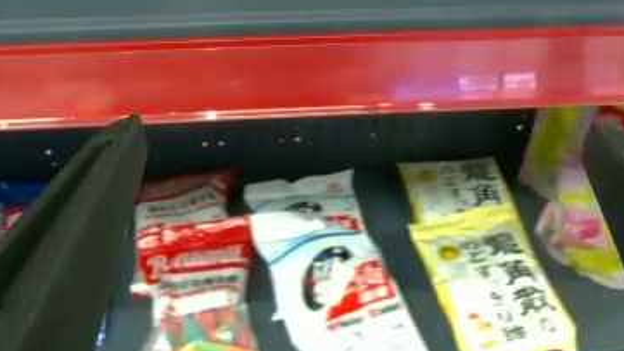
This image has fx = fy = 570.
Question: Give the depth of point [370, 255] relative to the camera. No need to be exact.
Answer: ~58 centimetres

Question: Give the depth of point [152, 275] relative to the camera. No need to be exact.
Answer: ~60 centimetres

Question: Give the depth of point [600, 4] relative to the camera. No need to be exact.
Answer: ~28 centimetres

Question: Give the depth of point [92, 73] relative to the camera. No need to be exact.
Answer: ~27 centimetres

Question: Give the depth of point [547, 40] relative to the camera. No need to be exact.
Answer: ~27 centimetres

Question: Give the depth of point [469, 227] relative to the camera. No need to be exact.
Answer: ~66 centimetres

